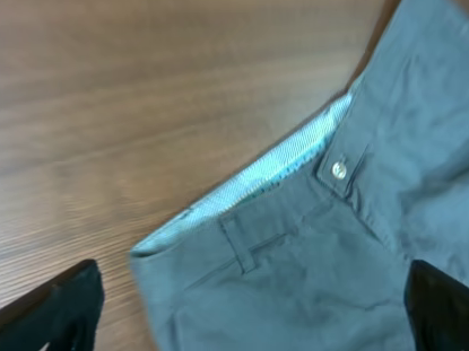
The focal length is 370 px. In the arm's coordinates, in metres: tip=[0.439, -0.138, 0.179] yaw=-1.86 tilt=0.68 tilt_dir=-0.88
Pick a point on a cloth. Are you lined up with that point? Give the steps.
Cloth: at (458, 183)
Spot straight below the gripper: (147, 214)
Offset right in the picture ≈ 0.314 m
Offset up in the picture ≈ 0.026 m
Picture right, in the arm's axes = (cos(yaw), sin(yaw)) = (cos(-1.86), sin(-1.86)) = (-0.285, -0.958)
Picture up, in the arm's axes = (-sin(yaw), cos(yaw)) = (0.958, -0.285)
Move = offset right × picture right + offset up × picture up = 0.314 × (-0.285, -0.958) + 0.026 × (0.958, -0.285) = (-0.065, -0.308) m
Target = tip + move = (0.439, -0.138) + (-0.065, -0.308) = (0.374, -0.446) m
Distance to move = √((-0.065)² + (-0.308)²) = 0.315 m
Lined up (within 0.02 m)? 0.315 ≥ 0.02, so no
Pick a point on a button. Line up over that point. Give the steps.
Button: at (338, 168)
Spot straight below the gripper: (147, 214)
Offset right in the picture ≈ 0.172 m
Offset up in the picture ≈ 0.039 m
Picture right, in the arm's axes = (cos(yaw), sin(yaw)) = (cos(-1.86), sin(-1.86)) = (-0.285, -0.958)
Picture up, in the arm's axes = (-sin(yaw), cos(yaw)) = (0.958, -0.285)
Move = offset right × picture right + offset up × picture up = 0.172 × (-0.285, -0.958) + 0.039 × (0.958, -0.285) = (-0.012, -0.176) m
Target = tip + move = (0.439, -0.138) + (-0.012, -0.176) = (0.427, -0.314) m
Distance to move = √((-0.012)² + (-0.176)²) = 0.176 m
Lined up before moving (within 0.02 m)? 0.176 ≥ 0.02, so no
